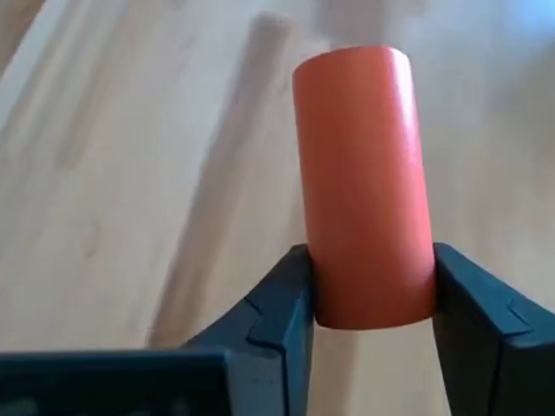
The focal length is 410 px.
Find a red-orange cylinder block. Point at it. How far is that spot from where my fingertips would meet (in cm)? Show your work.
Where the fingertips would meet: pixel (368, 262), depth: about 10.9 cm
Red-orange cylinder block: pixel (355, 106), depth: about 9.2 cm
Ahead = object depth - fingertip depth = 9.2 - 10.9 = -1.7 cm
Right of the fingertips: about -0.5 cm
Down from the fingertips: about -3.7 cm
Straight-line distance = sqrt(ahead^2 + right^2 + down^2) = sqrt((-1.7)^2 + (-0.5)^2 + (-3.7)^2) = 4.1 cm
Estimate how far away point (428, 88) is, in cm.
25.2
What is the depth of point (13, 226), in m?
0.158
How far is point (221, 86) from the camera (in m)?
0.205
